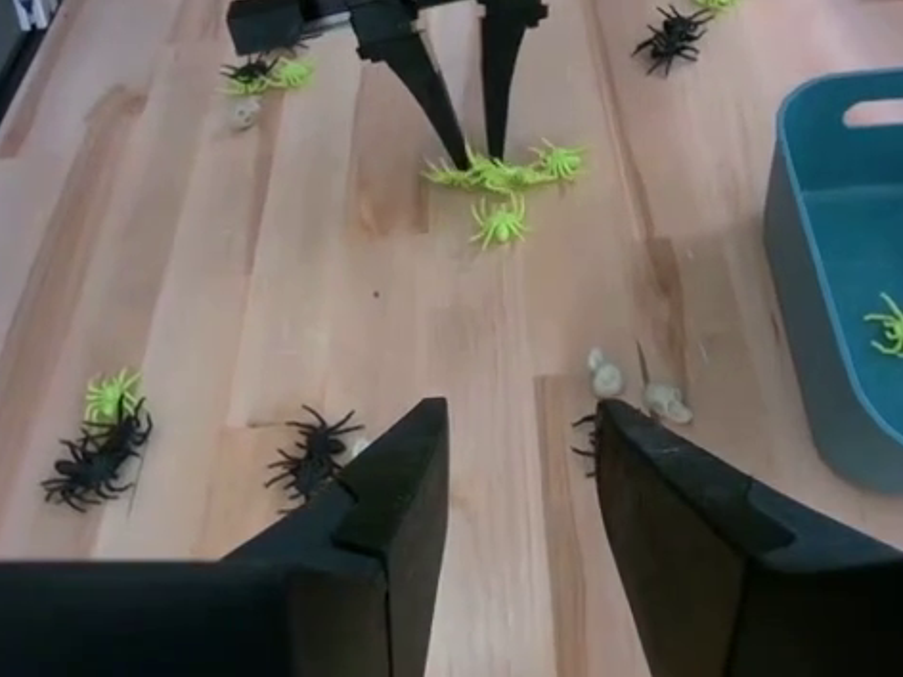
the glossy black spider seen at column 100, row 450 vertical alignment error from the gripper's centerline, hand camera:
3 in down
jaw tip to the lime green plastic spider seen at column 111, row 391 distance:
9 in
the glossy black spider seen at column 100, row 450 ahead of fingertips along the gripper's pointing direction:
5 in
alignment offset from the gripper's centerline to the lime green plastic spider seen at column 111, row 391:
7 in left; 3 in down
